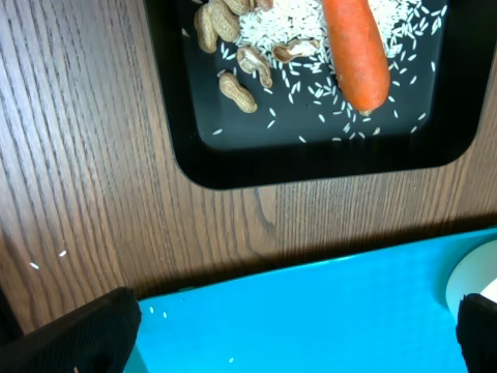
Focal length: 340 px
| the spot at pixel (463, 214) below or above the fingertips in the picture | above |
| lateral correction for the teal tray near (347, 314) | right |
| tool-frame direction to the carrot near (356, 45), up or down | up |
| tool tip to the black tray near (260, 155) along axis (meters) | 0.145 |
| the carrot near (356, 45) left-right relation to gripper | right |
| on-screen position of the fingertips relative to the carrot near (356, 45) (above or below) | below |
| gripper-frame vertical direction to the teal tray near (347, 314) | down |
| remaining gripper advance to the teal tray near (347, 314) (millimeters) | 165 |
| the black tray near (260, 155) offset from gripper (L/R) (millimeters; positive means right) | -26 |
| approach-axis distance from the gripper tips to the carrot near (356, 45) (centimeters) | 13.2 |
